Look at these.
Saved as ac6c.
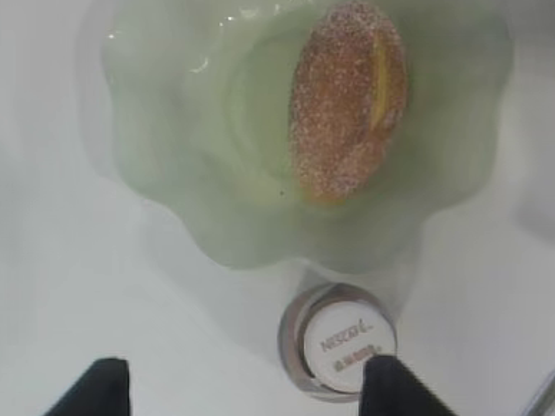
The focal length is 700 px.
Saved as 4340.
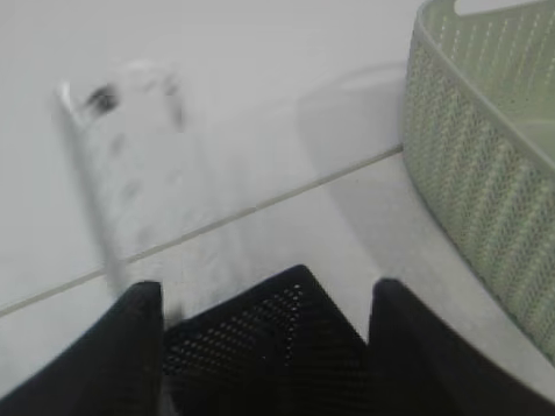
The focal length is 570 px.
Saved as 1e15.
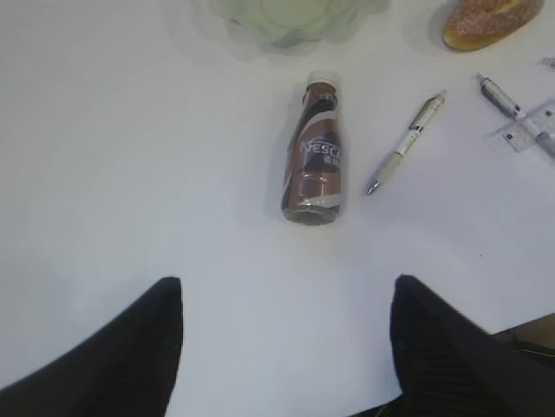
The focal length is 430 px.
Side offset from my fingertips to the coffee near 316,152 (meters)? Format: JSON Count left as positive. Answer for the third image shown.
{"left_m": -0.033}

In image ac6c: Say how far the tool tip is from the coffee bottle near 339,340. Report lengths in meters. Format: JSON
{"result_m": 0.133}

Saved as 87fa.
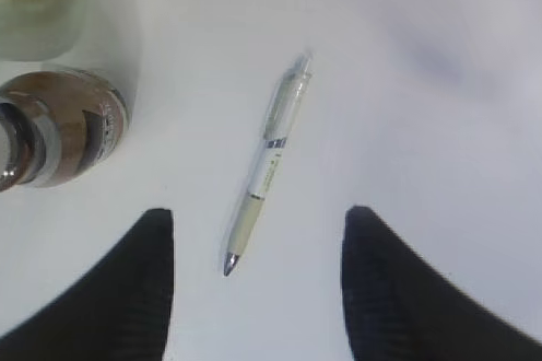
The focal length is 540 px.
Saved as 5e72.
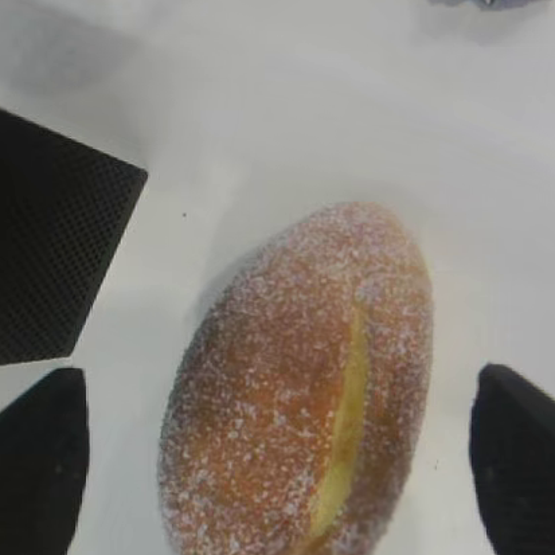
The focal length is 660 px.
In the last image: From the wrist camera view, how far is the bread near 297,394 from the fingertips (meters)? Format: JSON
{"result_m": 0.027}

